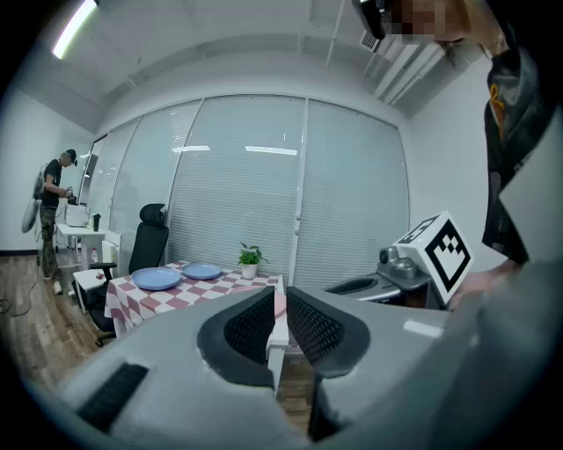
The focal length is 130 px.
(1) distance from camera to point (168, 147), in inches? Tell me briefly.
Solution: Measured from the camera, point (168, 147) is 37.9 in away.
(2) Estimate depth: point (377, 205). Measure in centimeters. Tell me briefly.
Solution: From the lens, point (377, 205) is about 98.7 cm away.
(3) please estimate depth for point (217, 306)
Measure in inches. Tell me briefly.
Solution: Point (217, 306) has a depth from the camera of 2.7 in.
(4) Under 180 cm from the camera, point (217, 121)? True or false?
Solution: true
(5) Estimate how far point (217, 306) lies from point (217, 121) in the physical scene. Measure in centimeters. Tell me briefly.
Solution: A string stretched from point (217, 121) to point (217, 306) would measure 149.3 cm.
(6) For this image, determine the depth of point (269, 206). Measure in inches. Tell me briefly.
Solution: Looking through the camera, point (269, 206) is about 38.4 in away.
